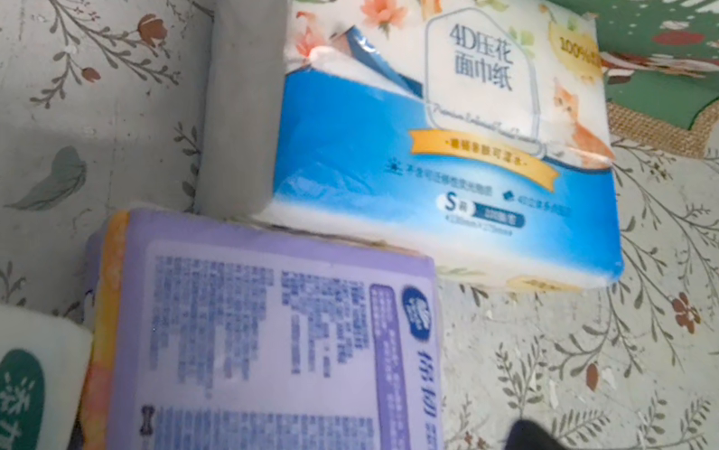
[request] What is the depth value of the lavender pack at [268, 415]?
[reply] Its depth is about 6 inches.
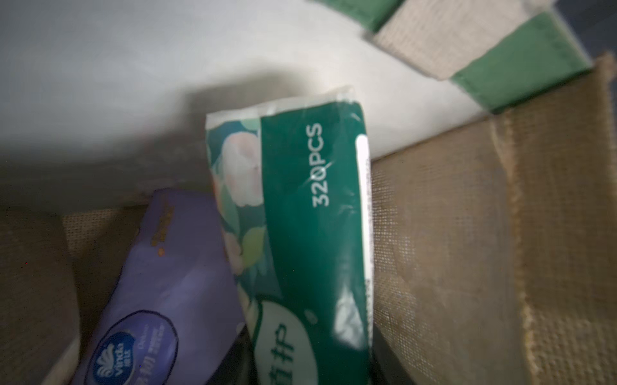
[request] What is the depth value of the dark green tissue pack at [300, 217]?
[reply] Its depth is about 2 inches.
